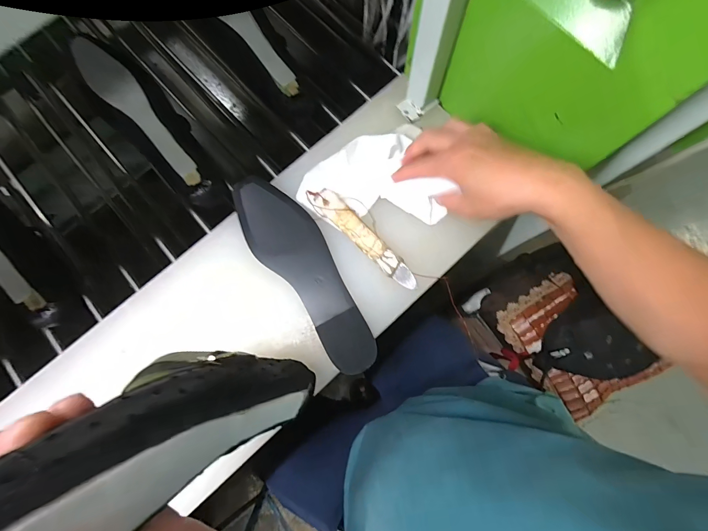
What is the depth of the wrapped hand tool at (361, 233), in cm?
40.5
